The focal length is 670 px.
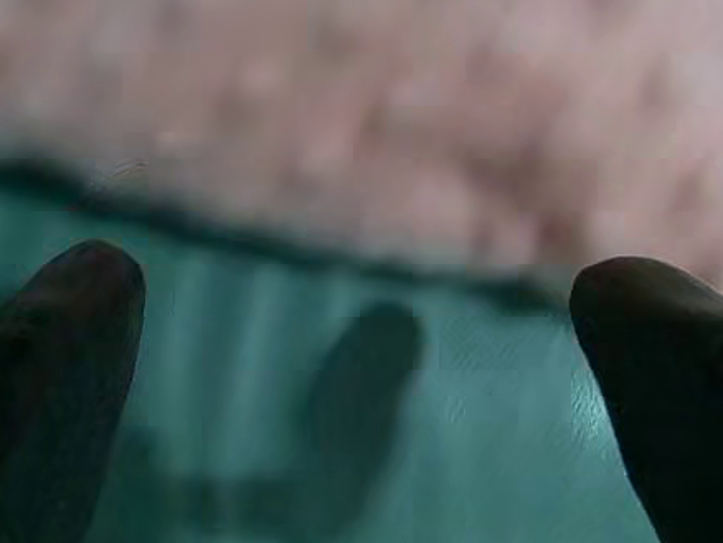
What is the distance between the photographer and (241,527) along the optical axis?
0.556ft

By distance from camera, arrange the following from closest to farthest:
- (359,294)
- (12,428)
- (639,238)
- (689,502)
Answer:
(12,428), (689,502), (639,238), (359,294)

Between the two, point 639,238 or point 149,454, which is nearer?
point 639,238

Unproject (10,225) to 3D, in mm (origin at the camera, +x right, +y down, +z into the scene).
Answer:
(-77, -10, 142)

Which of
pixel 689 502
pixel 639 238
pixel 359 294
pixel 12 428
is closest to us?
pixel 12 428

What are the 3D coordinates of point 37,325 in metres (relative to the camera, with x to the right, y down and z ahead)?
(-0.035, 0.006, 0.072)

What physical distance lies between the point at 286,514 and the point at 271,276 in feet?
0.20

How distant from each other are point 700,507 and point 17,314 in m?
0.08

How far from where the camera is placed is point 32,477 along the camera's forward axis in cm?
6.3

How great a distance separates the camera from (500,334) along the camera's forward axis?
0.15 metres

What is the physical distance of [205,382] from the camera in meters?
0.16

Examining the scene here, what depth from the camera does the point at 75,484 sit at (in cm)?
7.5

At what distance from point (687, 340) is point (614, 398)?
0.02 meters

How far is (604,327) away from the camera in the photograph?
0.320 ft

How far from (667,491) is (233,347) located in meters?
0.10

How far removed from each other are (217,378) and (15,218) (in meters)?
0.06

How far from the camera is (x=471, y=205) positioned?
0.13 meters

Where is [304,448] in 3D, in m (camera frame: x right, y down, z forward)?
(-0.014, 0.043, 0.167)

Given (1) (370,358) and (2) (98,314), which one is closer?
(2) (98,314)

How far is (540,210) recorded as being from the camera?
4.95 inches

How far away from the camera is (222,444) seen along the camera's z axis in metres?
0.17

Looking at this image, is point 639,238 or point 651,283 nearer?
point 651,283
